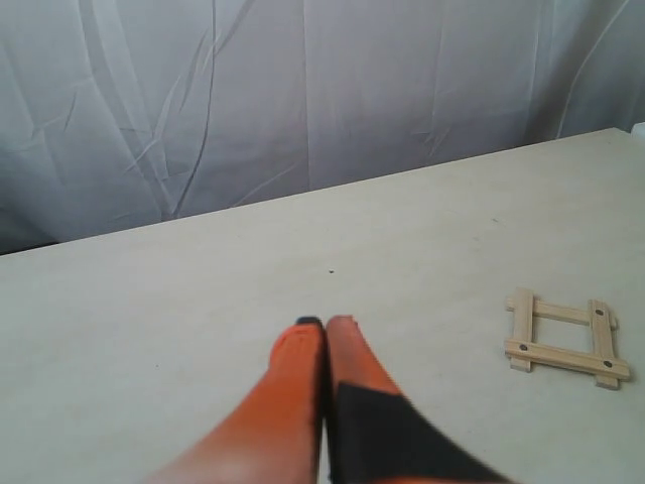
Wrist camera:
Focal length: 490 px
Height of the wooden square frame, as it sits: 1.5 centimeters
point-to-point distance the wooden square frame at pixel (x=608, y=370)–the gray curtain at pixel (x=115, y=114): 69.4 centimeters
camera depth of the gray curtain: 73.4 centimeters
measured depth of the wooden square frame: 46.4 centimeters
